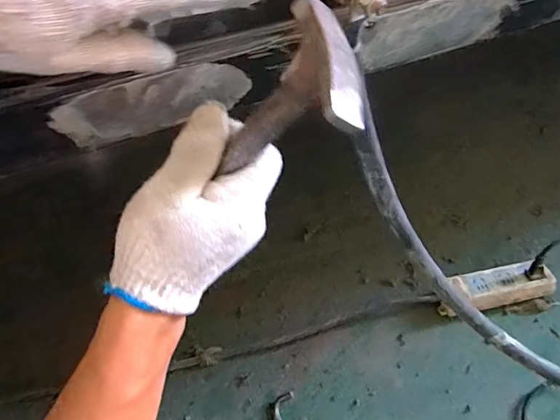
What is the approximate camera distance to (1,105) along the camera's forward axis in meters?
0.310

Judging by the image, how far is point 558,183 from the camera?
2.709 ft

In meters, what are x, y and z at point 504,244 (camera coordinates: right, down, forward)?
(0.392, 0.060, 0.765)

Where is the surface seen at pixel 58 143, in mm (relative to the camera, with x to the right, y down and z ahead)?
(-159, -49, 349)

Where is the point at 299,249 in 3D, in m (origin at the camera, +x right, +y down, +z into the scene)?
(0.036, 0.069, 0.811)

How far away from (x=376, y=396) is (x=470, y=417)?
124mm

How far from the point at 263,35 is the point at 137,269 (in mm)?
179

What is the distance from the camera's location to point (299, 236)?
2.718 feet

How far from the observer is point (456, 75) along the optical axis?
1.046 metres

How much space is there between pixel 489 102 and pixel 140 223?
0.933 m

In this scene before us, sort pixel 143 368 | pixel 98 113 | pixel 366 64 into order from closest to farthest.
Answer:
1. pixel 143 368
2. pixel 98 113
3. pixel 366 64

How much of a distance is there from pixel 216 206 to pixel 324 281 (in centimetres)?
50.7

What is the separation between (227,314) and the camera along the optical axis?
743 mm

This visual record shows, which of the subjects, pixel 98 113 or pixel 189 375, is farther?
pixel 189 375

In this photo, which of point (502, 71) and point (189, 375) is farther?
point (502, 71)

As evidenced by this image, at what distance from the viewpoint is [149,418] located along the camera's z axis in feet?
0.975

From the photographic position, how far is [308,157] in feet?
2.782

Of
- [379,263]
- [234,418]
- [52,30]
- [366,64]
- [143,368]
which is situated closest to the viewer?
[52,30]

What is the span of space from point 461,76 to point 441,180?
33.3cm

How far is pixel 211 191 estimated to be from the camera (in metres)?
0.287

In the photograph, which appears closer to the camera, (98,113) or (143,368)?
(143,368)

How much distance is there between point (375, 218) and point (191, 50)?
0.574m

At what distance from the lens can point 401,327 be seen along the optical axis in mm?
688
